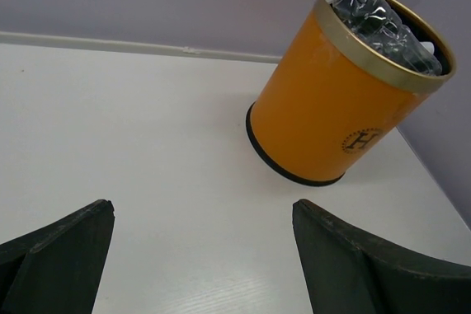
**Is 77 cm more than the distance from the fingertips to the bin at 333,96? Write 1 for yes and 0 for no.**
1

